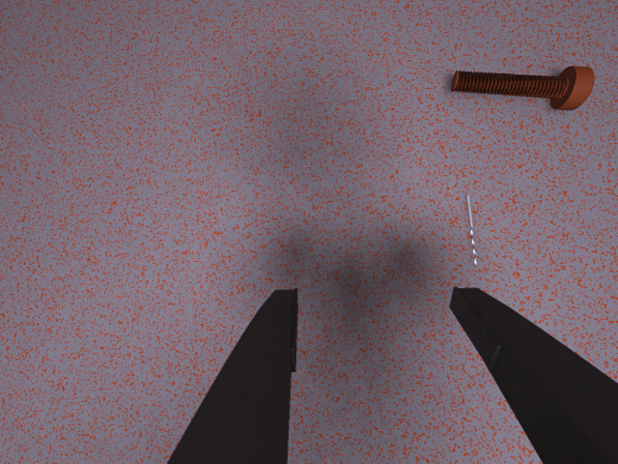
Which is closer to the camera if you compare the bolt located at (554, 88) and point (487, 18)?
The bolt located at (554, 88)

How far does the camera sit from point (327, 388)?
Approximately 24.4 cm

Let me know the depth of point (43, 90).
Approximately 32.0 cm

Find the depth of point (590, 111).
Approximately 25.4 cm

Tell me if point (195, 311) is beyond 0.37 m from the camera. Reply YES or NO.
NO

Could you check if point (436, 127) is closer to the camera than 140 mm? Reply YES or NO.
NO

